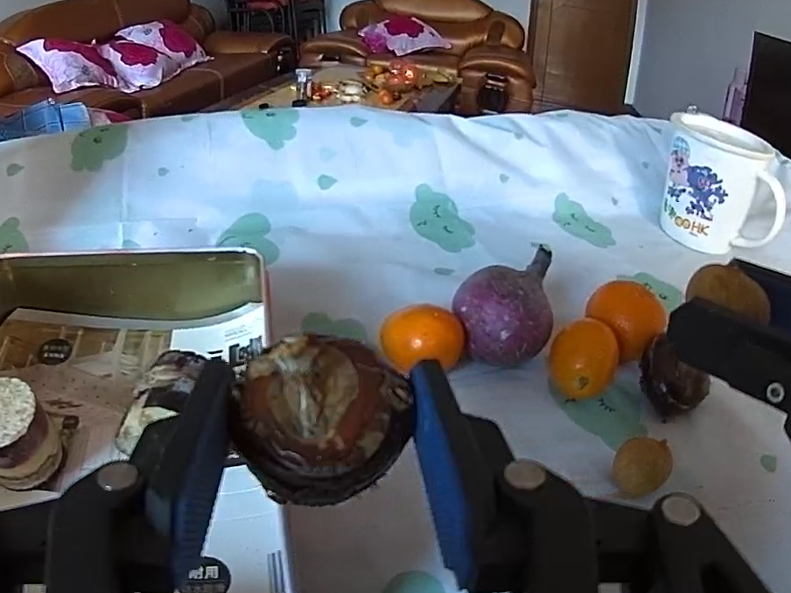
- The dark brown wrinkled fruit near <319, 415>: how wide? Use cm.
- 3.5 centimeters.
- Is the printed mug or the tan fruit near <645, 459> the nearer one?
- The tan fruit.
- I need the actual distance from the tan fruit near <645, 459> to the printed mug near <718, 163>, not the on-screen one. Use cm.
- 27.3 centimeters.
